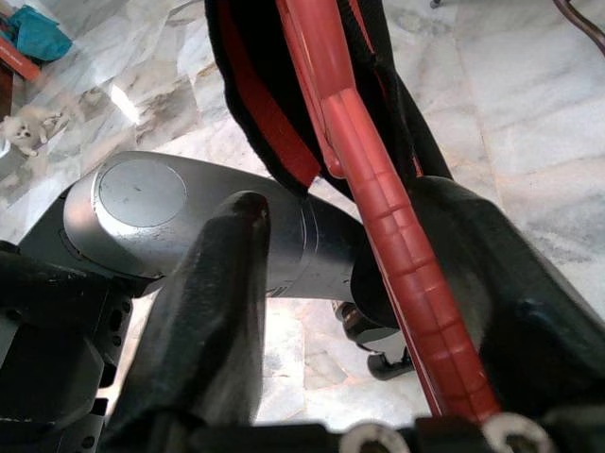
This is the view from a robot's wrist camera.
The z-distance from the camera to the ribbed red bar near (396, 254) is 7.6 cm.
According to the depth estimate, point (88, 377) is 18.7 cm from the camera.
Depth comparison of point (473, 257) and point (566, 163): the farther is point (566, 163).
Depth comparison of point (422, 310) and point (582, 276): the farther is point (582, 276).
